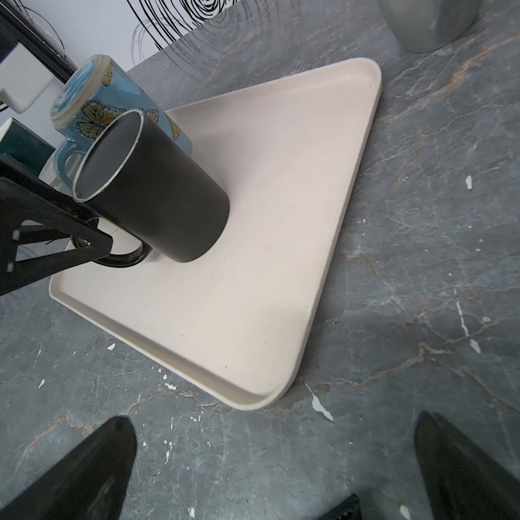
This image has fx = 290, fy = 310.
If I push the blue butterfly mug at [100, 93] from its right side, will it move away from the centre or toward the centre of the photo?
Away from the centre
The blue butterfly mug at [100, 93] lands on which side, right or left, if the image is flipped side-to-side?
Right
Turning the image 90 degrees counterclockwise, in which half would the black mug at [141, 183] land, bottom or top?
Bottom
